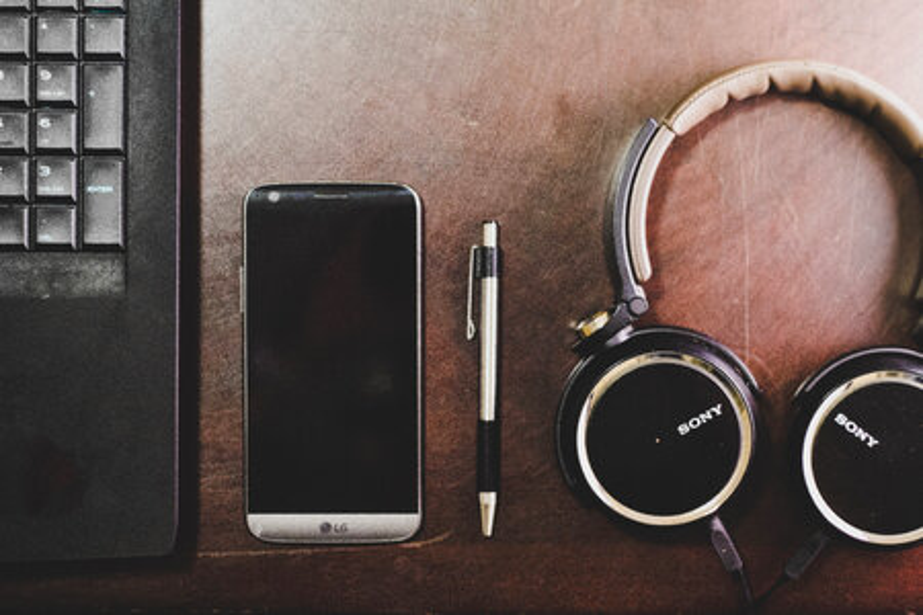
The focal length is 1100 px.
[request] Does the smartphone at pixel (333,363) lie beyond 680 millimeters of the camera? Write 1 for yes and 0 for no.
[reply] 0
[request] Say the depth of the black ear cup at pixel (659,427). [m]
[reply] about 0.442 meters
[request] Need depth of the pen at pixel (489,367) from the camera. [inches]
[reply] about 18.0 inches
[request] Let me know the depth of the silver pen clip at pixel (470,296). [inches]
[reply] about 18.2 inches
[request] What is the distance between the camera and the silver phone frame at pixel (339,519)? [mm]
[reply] about 459 millimeters
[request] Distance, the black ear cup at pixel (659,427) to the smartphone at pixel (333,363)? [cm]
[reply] about 13.7 centimeters
